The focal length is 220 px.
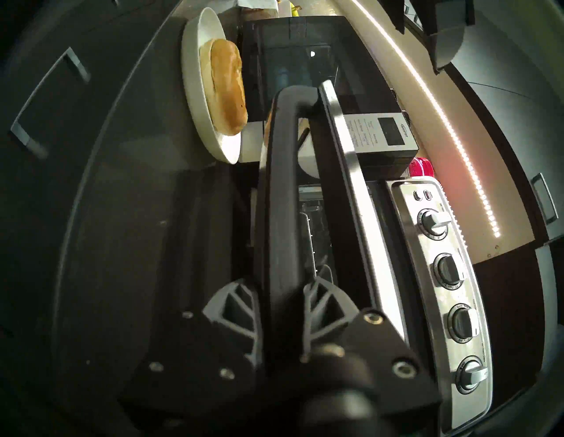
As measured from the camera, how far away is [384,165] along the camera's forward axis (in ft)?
1.118

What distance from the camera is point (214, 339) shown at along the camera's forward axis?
6.5 centimetres

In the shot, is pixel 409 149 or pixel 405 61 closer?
pixel 409 149

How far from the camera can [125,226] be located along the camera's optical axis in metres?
0.101

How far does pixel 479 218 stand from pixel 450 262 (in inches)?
18.95

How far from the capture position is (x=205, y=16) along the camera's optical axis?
0.196 m

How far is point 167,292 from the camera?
13.2cm

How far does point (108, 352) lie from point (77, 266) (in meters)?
0.040

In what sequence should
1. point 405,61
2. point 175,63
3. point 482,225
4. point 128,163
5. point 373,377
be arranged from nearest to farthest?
point 373,377 → point 128,163 → point 175,63 → point 482,225 → point 405,61

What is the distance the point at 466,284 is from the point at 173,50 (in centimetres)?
42.6

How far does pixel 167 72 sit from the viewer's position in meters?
0.152

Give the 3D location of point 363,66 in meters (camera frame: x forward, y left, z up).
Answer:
(0.410, -0.178, 0.309)

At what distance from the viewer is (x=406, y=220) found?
29.5 cm

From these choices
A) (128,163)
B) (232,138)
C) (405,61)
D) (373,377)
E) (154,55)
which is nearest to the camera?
(373,377)

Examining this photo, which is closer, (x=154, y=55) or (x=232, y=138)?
(x=154, y=55)

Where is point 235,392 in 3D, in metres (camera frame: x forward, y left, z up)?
(0.047, 0.011, -0.045)

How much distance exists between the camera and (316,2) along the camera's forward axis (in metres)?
1.475

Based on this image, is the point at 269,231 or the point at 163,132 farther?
the point at 163,132

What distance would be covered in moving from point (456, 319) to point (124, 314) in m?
0.332

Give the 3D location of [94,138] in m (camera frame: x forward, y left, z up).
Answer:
(0.086, 0.086, 0.035)

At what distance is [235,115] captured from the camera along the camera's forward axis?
9.47 inches

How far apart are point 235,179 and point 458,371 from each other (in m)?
0.404

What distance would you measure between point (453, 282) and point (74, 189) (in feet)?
1.192
